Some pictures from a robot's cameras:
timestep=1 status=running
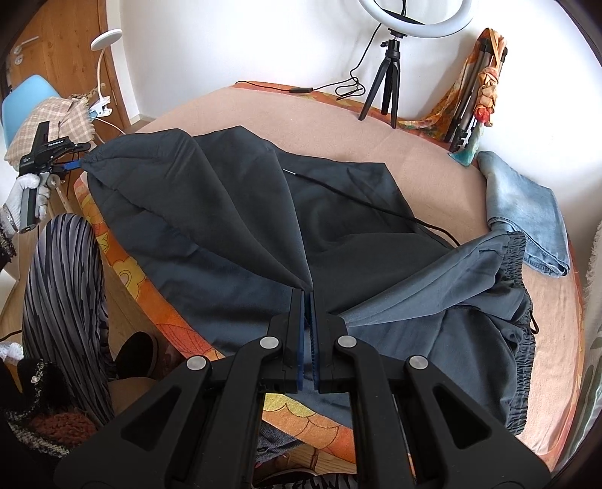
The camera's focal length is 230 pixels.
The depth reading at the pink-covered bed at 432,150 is 41.0 cm.
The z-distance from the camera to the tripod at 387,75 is 38.9 cm.
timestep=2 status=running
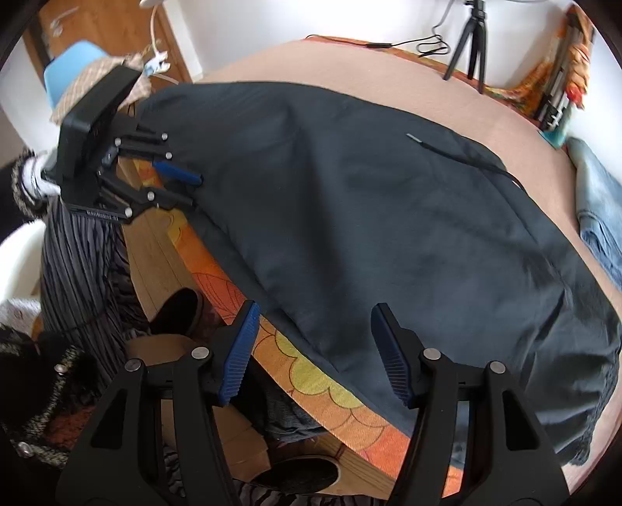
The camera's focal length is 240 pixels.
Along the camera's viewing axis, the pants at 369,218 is 18.5 cm out.
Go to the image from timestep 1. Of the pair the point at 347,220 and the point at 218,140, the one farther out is the point at 218,140.
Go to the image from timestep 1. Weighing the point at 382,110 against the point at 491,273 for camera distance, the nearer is the point at 491,273.
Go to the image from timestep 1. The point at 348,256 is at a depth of 22.2 cm.
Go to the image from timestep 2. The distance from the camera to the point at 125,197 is 15.6 cm.
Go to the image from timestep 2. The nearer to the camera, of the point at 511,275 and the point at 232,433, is the point at 511,275.
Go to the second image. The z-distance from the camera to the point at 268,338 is 15.8 cm.
